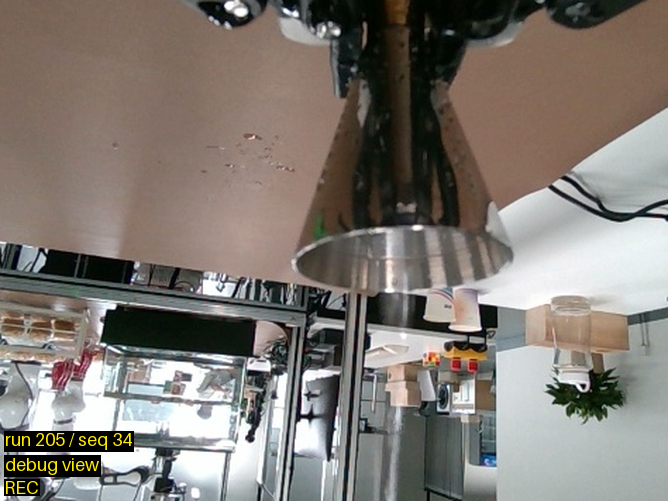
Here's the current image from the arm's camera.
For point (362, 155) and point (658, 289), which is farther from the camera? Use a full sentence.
Comparing point (658, 289) and point (362, 155), the more distant object is point (658, 289).
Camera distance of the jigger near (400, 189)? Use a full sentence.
Along the camera's viewing axis, the jigger near (400, 189) is 4.1 in out.
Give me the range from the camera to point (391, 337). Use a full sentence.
Point (391, 337) is at a depth of 78.9 in.
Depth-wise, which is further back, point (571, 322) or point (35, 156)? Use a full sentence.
Of point (571, 322) and point (35, 156), the camera is farther from point (571, 322).
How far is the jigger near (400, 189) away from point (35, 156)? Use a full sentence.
Point (35, 156) lies at a distance from the jigger near (400, 189) of about 29.3 in.
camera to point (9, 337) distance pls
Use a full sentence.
From where the picture was taken, point (9, 337) is about 72.3 in away.
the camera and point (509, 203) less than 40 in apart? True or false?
true
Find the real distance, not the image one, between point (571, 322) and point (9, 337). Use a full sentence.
Taking depth into account, point (571, 322) and point (9, 337) are 68.3 in apart.
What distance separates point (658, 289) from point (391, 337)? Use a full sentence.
The distance from point (658, 289) to point (391, 337) is 40.9 in.
